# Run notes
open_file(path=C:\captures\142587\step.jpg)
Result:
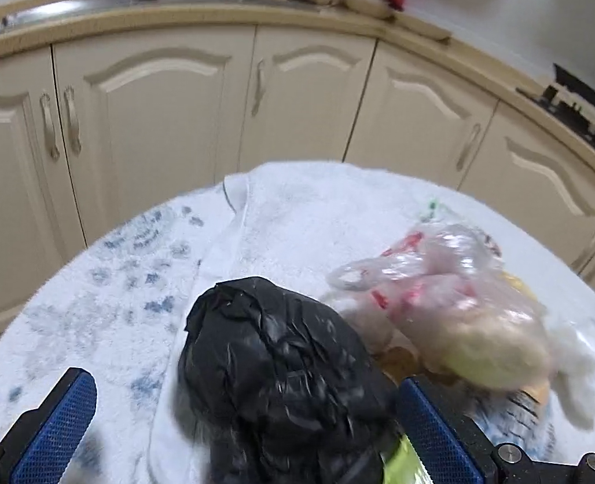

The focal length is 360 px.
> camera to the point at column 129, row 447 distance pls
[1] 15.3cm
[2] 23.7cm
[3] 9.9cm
1
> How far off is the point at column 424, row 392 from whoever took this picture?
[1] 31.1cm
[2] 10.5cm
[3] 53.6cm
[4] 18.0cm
2
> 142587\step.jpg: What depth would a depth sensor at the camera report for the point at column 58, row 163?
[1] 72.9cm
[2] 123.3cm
1
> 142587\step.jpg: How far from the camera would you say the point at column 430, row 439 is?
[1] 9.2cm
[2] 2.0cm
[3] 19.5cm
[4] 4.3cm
1
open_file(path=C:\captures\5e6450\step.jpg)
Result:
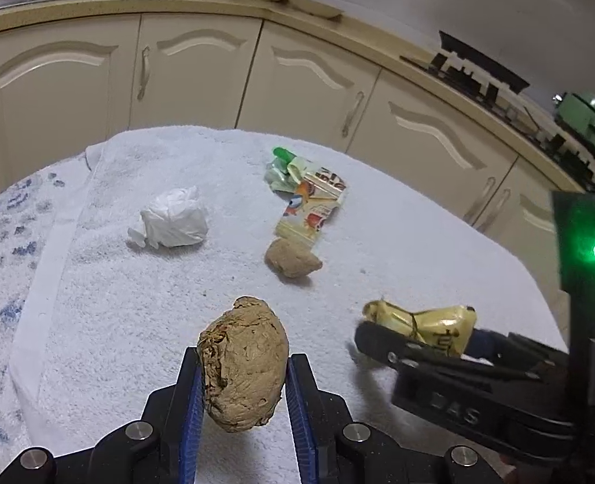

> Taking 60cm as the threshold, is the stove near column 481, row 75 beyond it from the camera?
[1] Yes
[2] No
1
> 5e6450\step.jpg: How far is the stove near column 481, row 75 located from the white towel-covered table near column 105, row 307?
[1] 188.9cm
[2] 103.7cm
2
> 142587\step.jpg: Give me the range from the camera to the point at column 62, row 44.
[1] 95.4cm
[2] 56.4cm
2
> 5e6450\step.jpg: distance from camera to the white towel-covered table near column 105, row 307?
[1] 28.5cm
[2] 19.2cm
2
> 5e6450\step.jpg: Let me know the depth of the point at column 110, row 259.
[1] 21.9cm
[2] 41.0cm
1
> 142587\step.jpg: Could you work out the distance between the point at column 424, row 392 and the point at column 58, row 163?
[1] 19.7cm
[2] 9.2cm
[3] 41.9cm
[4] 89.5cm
4
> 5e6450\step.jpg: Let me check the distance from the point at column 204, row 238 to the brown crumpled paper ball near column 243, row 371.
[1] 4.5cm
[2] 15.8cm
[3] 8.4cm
2
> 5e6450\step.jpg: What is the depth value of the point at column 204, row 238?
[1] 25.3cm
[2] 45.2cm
1
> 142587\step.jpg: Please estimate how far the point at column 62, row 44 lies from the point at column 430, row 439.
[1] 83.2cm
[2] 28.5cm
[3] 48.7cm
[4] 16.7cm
1
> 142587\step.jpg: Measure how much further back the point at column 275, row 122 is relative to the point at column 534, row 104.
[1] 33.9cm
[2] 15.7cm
1
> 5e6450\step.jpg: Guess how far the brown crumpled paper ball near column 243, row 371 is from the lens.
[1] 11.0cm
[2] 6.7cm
1
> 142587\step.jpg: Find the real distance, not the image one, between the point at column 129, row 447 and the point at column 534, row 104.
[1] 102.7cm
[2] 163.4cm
1
